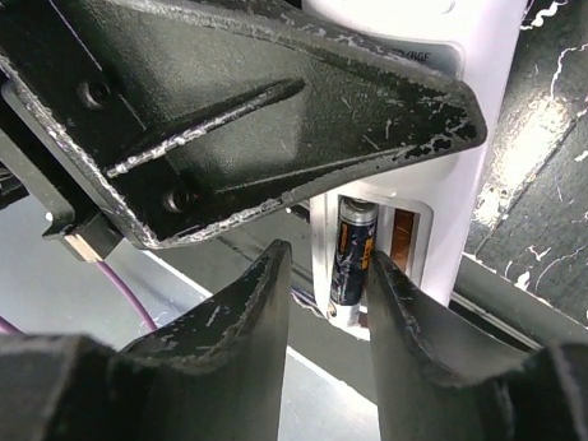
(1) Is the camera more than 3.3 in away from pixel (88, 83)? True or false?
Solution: true
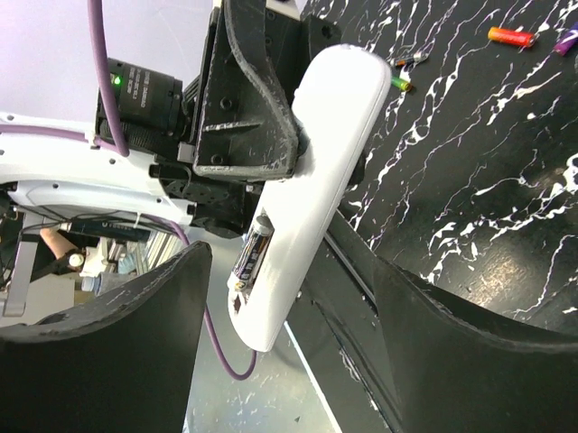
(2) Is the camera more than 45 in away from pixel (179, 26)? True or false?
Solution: false
